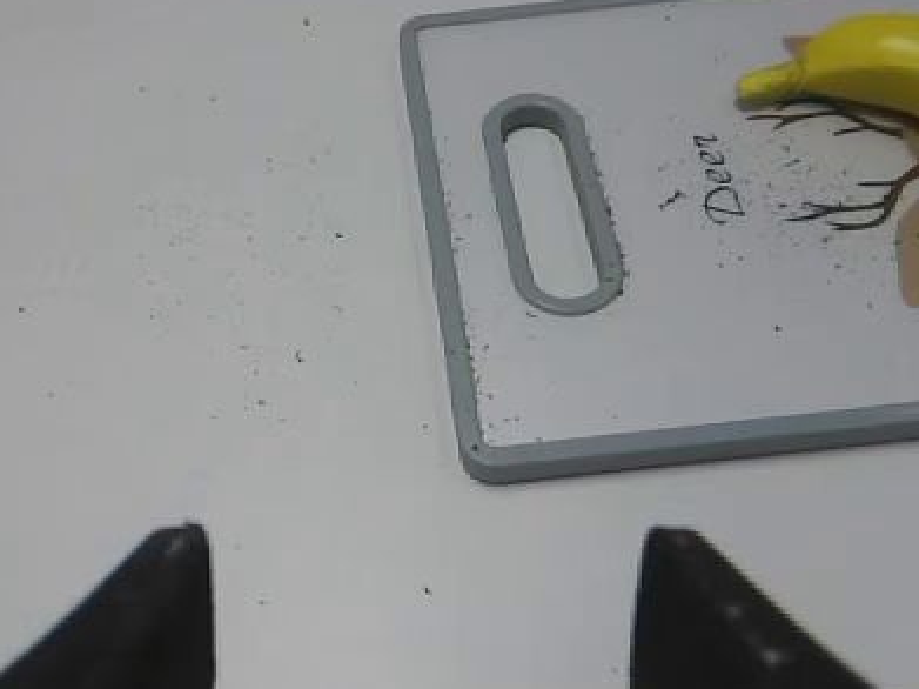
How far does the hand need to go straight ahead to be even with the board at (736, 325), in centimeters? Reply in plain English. The along-axis distance from the fingertips to the board works out to 26.4 centimeters.
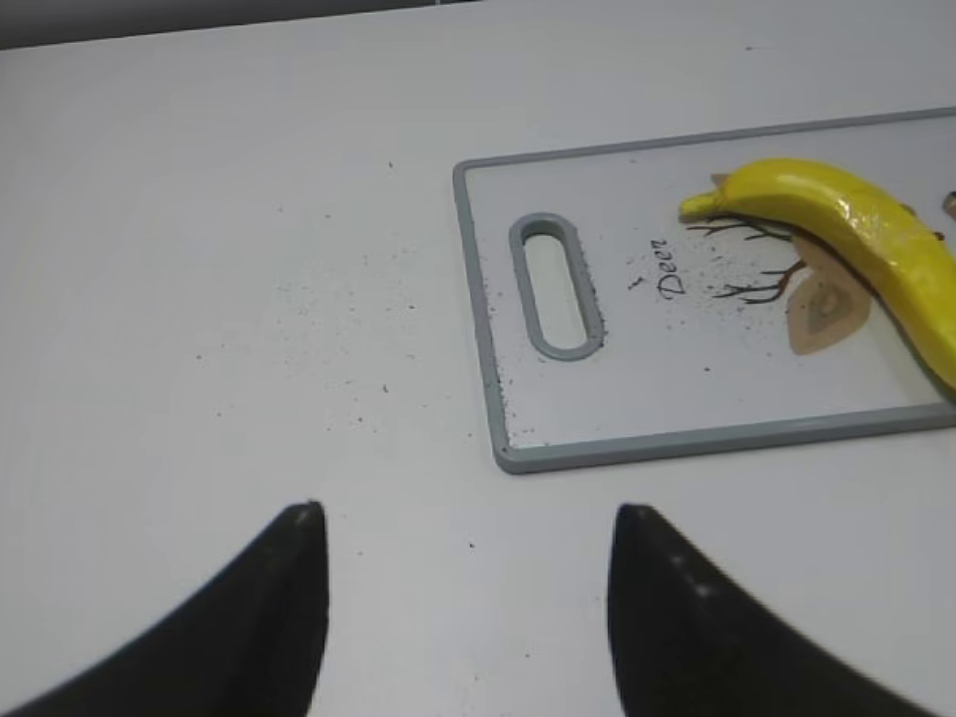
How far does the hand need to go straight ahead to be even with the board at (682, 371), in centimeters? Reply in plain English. The along-axis distance from the fingertips to the board works out to 26.3 centimeters.
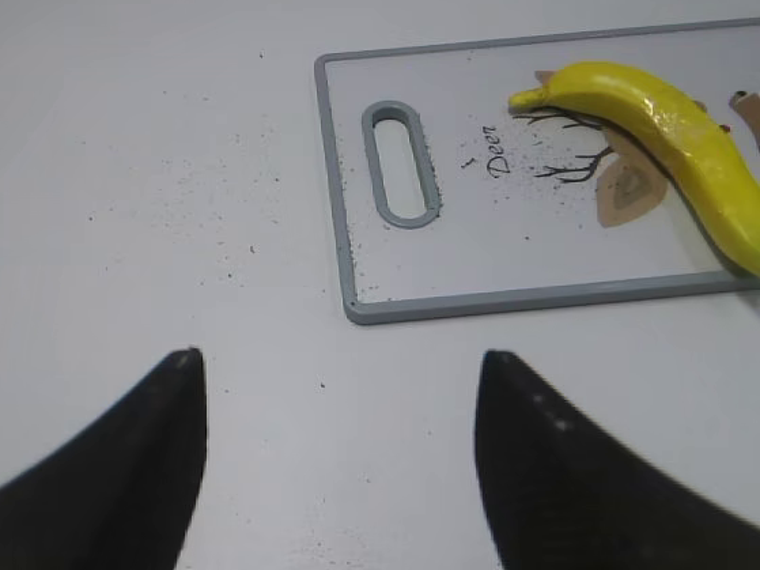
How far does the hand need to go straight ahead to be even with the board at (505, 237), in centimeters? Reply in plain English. The along-axis distance from the fingertips to the board works out to 26.5 centimeters.
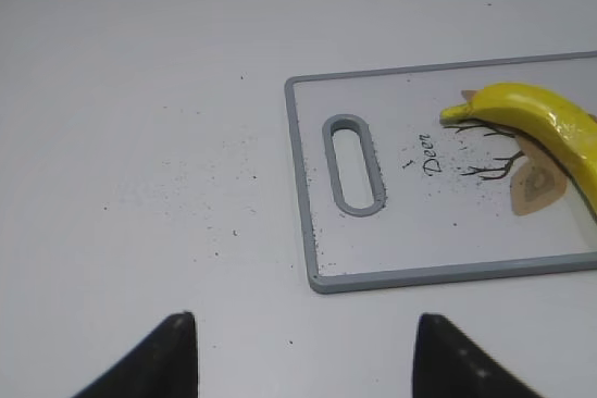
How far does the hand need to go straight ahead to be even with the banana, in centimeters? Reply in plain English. The along-axis distance from the fingertips to the banana works out to 28.8 centimeters.
